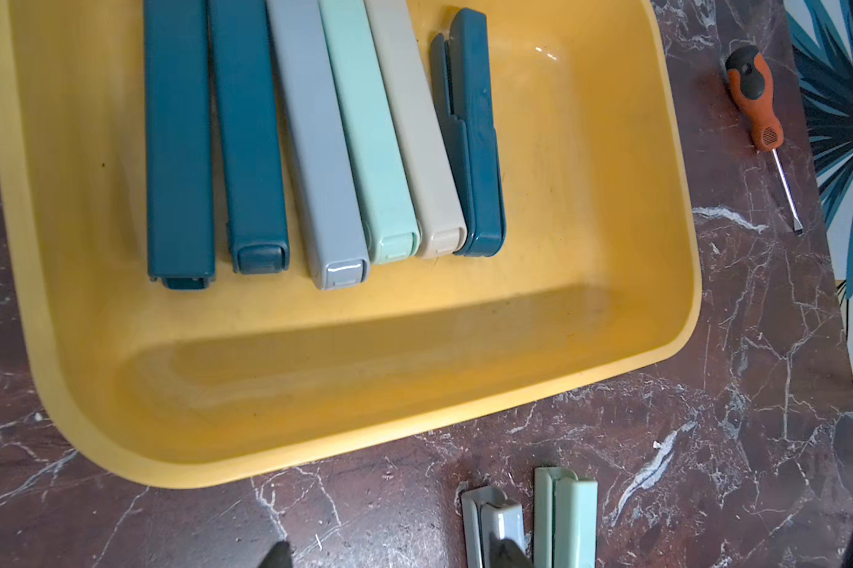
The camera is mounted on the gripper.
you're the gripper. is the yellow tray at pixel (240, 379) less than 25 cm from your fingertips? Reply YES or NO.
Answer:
YES.
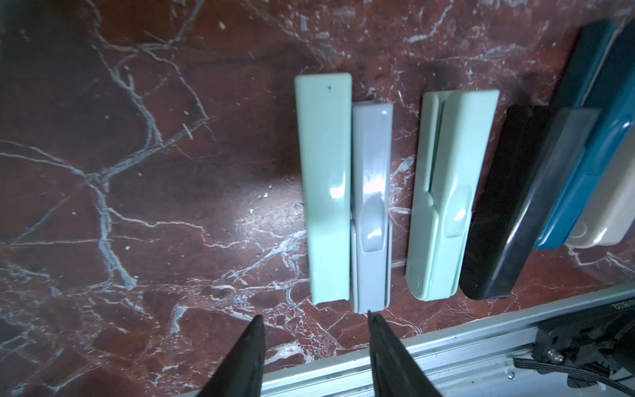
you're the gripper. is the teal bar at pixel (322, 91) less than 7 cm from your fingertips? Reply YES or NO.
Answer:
NO.
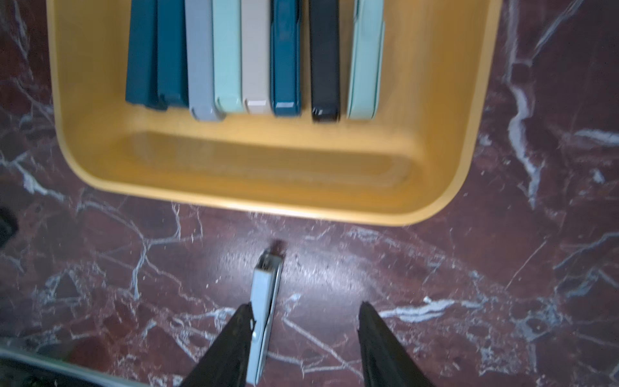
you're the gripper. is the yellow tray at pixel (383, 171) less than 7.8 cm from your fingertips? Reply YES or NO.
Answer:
NO.
